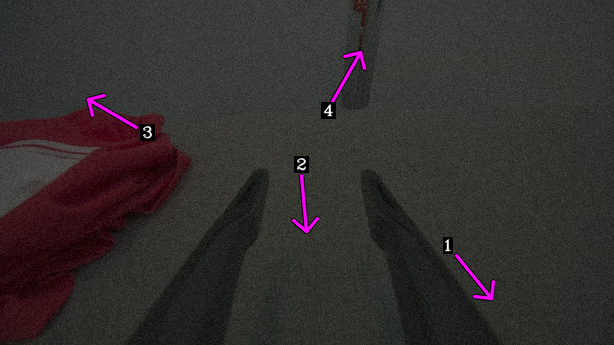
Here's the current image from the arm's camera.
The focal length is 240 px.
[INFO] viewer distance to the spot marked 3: 54.2 centimeters
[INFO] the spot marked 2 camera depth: 14.9 centimeters
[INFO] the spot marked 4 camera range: 56.2 centimeters
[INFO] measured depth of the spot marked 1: 11.6 centimeters
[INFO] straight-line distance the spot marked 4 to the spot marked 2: 53.5 centimeters
